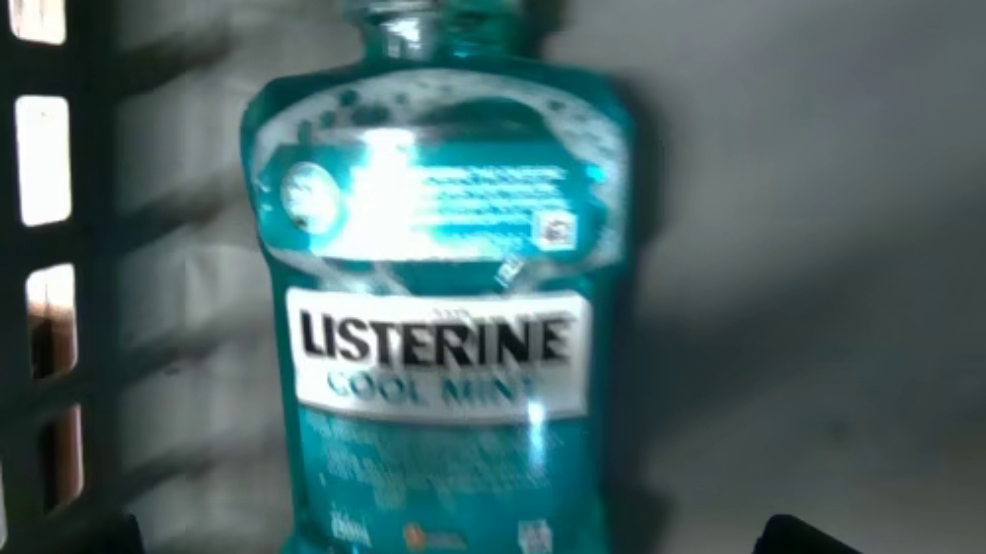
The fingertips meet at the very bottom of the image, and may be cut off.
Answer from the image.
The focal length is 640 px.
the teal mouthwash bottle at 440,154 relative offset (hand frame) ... 1 millimetre to the right / 51 millimetres up / 36 millimetres forward
